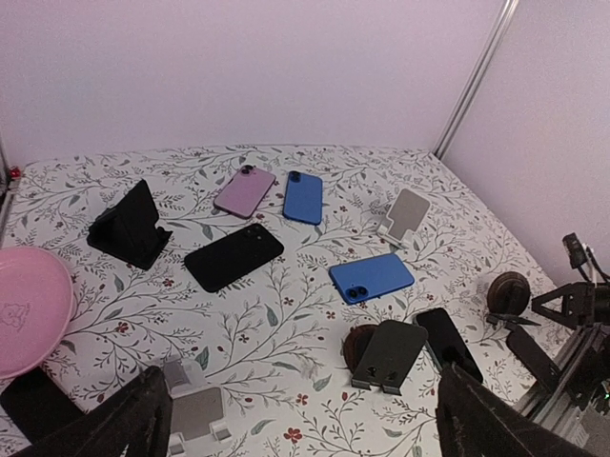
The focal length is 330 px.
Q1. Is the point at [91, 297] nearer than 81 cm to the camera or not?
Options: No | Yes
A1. Yes

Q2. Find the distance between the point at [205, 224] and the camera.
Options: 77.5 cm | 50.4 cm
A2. 50.4 cm

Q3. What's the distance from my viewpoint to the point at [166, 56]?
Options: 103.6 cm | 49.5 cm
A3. 49.5 cm

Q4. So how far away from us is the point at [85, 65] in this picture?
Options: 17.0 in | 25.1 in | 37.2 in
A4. 17.0 in

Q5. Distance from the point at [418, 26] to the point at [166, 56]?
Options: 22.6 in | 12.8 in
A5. 22.6 in

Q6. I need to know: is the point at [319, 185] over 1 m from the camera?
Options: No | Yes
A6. No

